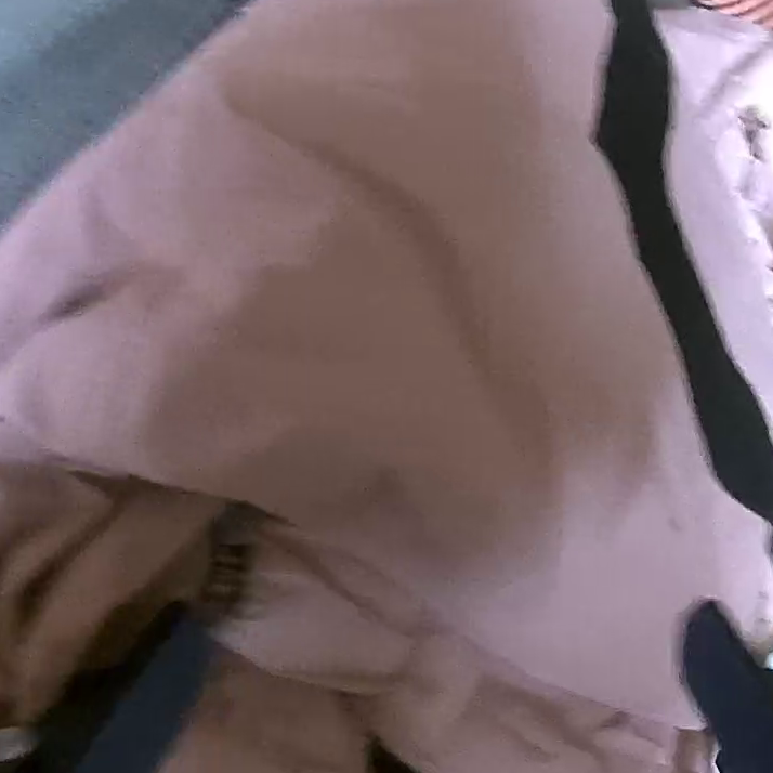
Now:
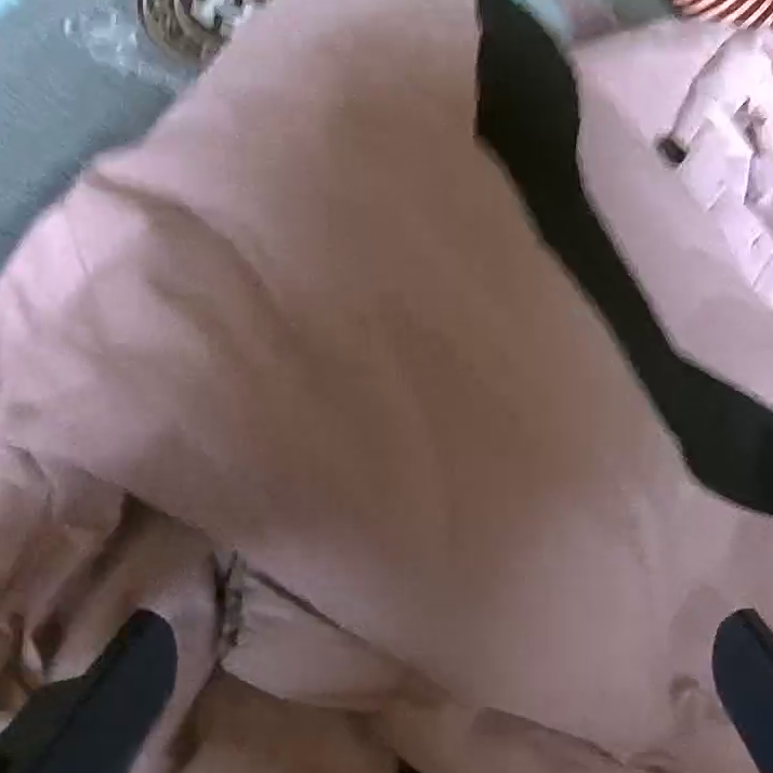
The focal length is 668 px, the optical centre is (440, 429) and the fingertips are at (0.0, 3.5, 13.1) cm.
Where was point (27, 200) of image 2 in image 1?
[42, 50]
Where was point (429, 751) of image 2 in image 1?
[412, 735]
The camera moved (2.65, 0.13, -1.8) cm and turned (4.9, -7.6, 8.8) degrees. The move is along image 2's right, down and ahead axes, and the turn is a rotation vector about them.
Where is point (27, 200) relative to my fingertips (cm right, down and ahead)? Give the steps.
Match in image 1: (42, 50)
Lens distortion: too large to triangulate
Depth by eye ≈ 14.5 cm
Right of the camera ≈ -11.0 cm
Down from the camera ≈ -6.1 cm
From the fingertips = (right, down, depth) - fingertips = (-11.0, -6.1, 14.5) - (0.0, 3.5, 13.1) = (-11.0, -9.6, 1.4) cm
Would closing now pinch that exact spot? no
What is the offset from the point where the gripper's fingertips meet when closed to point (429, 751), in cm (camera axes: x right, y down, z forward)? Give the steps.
Match in image 1: (412, 735)
Lens distortion: noticeable, but triangulation still works here
With the camera's turn undone = (412, 735) rotated by (-4.9, 7.6, -8.8) degrees = (556, 804)
Shift in x = 556 - 429 = 127 px
Pixels from centre = 556 - 440 = 116 px
Depth = (focal length · move right - pixels from centre · move ahead) / shift = (668 · 2.65 - 116 · (-1.8)) / 127 = (1770.2 - (-208.8)) / 127 = 1979 / 127 = 15.6 cm
Right of the camera ≈ -0.3 cm
Down from the camera ≈ 8.2 cm
From the fingertips = (right, down, depth) - fingertips = (-0.3, 8.2, 15.6) - (0.0, 3.5, 13.1) = (-0.3, 4.7, 2.5) cm
Would closing now pinch that exact spot? no
